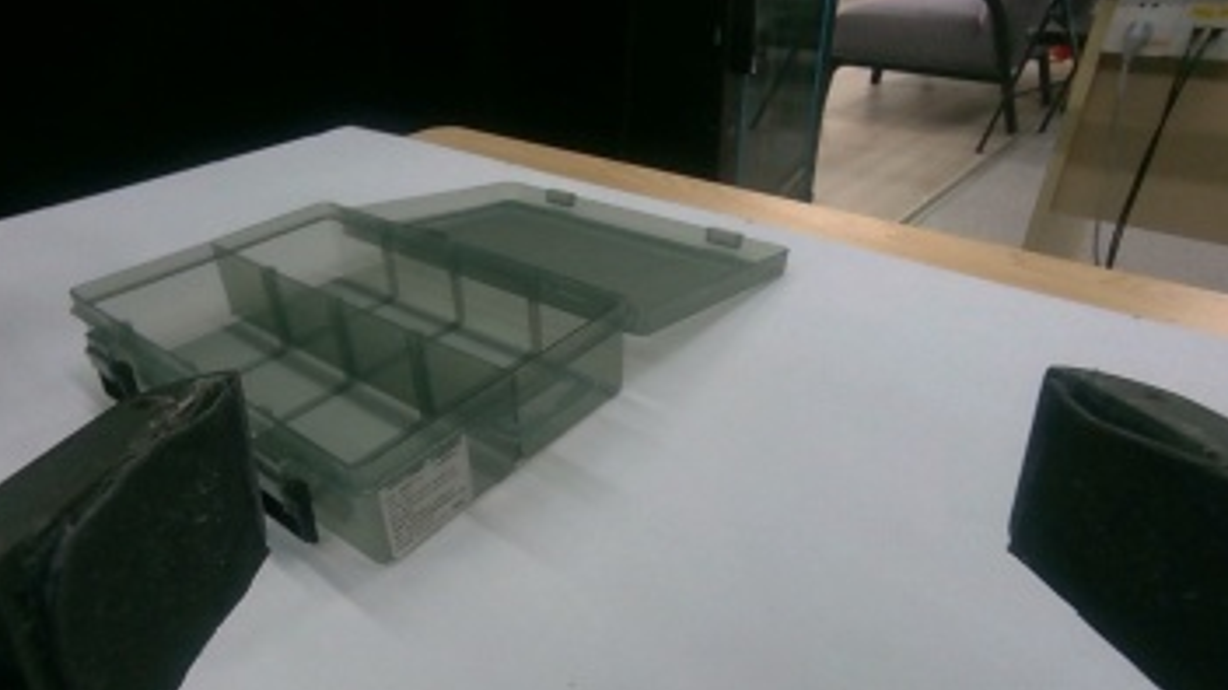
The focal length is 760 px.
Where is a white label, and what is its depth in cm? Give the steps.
Pixel: (428, 495)
Edges: (386, 527), (470, 469)
Size in the image = √((470 - 386)² + (527 - 469)²) = 102 px
Real size ≈ 3.3 cm
Depth = focal length × real size / size in the image = 760 × 3.3 / 102 = 24.6 cm
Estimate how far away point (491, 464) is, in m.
0.258
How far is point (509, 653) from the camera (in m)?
0.208
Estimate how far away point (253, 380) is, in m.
0.327
